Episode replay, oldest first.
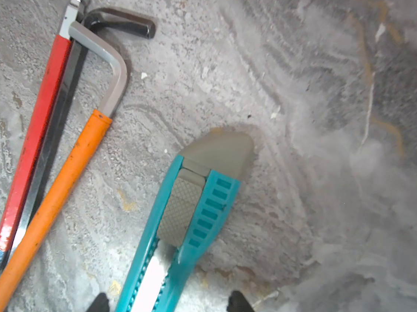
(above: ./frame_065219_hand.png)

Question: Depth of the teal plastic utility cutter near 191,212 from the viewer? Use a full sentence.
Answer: The teal plastic utility cutter near 191,212 appears at a camera distance of 4 in.

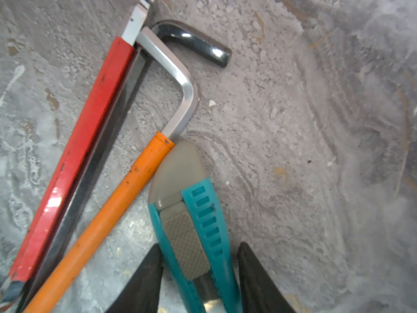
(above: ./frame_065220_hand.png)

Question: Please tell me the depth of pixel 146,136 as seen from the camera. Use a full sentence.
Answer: Pixel 146,136 lies at roughly 4 in from the camera.

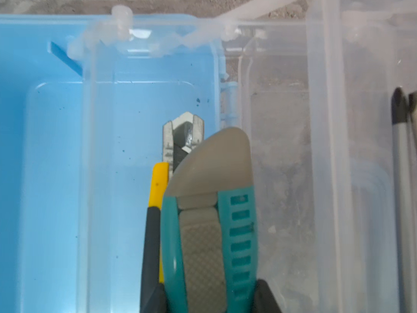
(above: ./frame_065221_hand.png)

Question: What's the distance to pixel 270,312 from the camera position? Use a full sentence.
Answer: The camera sees pixel 270,312 at a depth of 3 in.

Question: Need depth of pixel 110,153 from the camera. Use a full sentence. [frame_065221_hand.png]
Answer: In camera coordinates, pixel 110,153 has a depth of 8 in.

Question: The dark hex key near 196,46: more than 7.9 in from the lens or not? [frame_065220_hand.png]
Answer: no

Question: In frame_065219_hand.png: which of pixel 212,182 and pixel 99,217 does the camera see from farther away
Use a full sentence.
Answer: Between pixel 212,182 and pixel 99,217, the greater distance from the camera belongs to pixel 99,217.

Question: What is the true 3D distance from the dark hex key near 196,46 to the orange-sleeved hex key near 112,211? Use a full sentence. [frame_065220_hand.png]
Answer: From the dark hex key near 196,46 to the orange-sleeved hex key near 112,211 it is 3 in.

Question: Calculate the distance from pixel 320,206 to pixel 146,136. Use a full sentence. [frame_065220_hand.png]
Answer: The straight-line distance between pixel 320,206 and pixel 146,136 is 4 in.

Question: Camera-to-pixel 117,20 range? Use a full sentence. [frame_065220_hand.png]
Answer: Measured from the camera, pixel 117,20 is 4 in away.

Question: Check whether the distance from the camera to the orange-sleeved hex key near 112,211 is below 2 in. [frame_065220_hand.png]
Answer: no

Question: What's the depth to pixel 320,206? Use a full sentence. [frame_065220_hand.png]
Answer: Judging by eye, pixel 320,206 is 4 in from the camera.

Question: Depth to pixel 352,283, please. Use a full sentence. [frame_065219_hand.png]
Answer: Pixel 352,283 is at a depth of 5 in.

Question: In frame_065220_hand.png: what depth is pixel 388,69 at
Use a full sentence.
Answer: In camera coordinates, pixel 388,69 has a depth of 4 in.

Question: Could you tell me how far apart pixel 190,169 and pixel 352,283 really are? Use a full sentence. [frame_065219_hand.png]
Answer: Measured point to point, pixel 190,169 and pixel 352,283 are 3 in apart.

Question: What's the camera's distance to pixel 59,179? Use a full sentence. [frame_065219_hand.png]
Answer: The depth of pixel 59,179 is 5 in.

